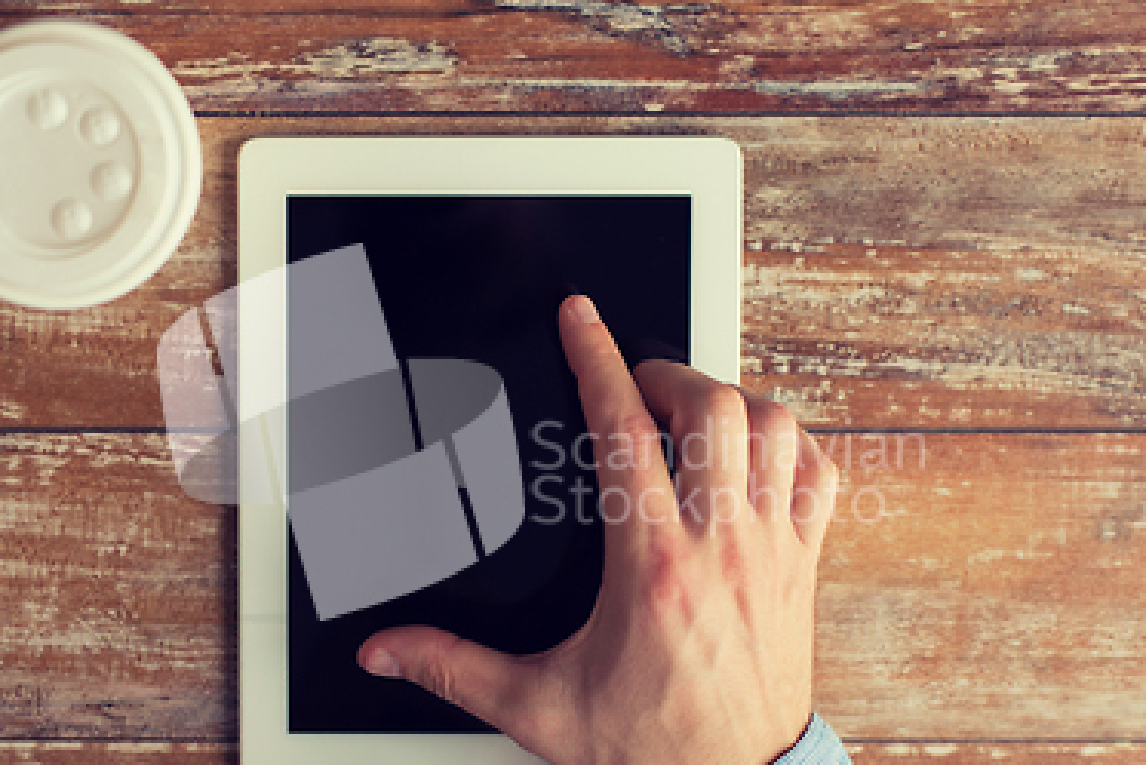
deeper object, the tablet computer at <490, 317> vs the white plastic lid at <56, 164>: the tablet computer
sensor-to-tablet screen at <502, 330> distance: 0.406 m
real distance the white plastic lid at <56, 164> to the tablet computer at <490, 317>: 0.153 m
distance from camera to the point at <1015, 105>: 0.415 m
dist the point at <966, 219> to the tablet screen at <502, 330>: 0.180 m
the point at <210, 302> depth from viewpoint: 0.412 m
